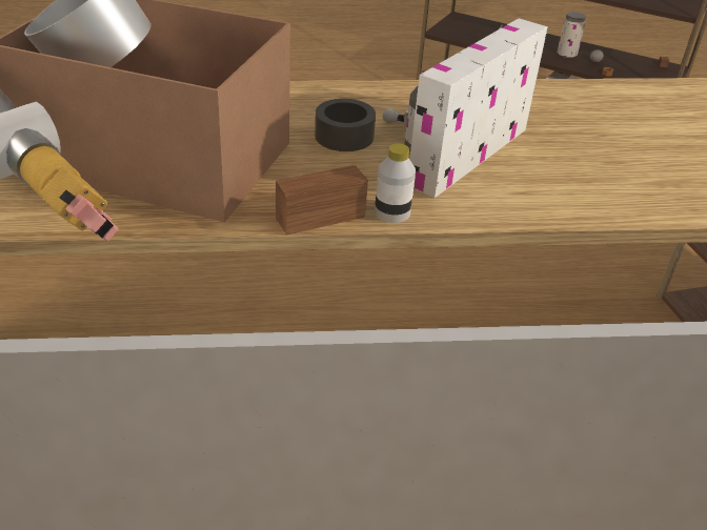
Guess how far the bottle at (395, 185) is from the lens. Measure in metres. Answer in JSON. -> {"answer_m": 1.2}
Guess how far point (510, 378) is from the lens. Measure in metres. Answer in JSON. -> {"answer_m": 0.9}
Guess how far the block at (321, 199) is from the lens. Measure in metres. Answer in JSON. -> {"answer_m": 1.2}
Guess how far the box at (473, 104) is from the lens. Measure in metres. Answer in JSON. -> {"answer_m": 1.3}
